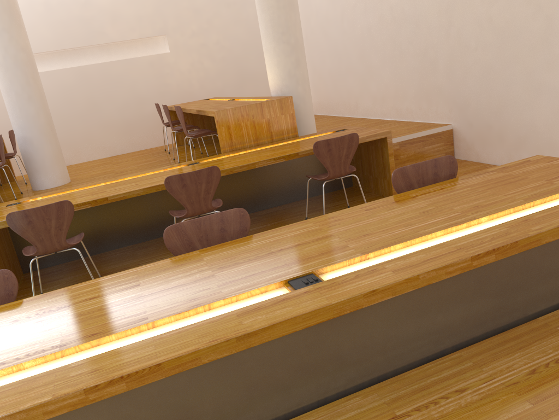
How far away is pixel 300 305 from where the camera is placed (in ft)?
4.57

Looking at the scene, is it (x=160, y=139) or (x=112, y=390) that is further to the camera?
(x=160, y=139)

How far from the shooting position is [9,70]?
520 centimetres

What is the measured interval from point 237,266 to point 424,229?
2.31 ft

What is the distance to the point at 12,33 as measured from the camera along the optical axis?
5.15m

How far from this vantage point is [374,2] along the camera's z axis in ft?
19.6

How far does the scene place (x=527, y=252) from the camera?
1.62m

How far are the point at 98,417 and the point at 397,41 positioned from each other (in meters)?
5.50

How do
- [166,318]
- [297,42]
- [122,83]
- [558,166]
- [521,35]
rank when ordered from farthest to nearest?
1. [122,83]
2. [297,42]
3. [521,35]
4. [558,166]
5. [166,318]

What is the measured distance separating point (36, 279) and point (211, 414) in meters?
3.01

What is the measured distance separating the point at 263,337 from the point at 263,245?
64cm

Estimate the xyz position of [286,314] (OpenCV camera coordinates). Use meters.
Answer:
(0.02, 0.29, 1.36)

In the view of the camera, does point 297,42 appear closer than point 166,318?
No

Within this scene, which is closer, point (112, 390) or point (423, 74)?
point (112, 390)

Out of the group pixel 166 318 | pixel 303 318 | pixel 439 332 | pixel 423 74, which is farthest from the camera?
pixel 423 74

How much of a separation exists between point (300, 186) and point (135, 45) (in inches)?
173

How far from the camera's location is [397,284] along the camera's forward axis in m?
1.44

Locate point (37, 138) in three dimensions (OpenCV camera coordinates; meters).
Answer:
(-2.71, -0.80, 5.43)

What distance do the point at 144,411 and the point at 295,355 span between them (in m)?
0.43

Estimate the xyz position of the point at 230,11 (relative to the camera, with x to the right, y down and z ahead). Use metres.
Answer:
(-0.79, -3.15, 7.69)

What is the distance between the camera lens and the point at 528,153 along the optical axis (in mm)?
4356

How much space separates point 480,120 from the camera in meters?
4.81

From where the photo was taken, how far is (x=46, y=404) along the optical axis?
115cm
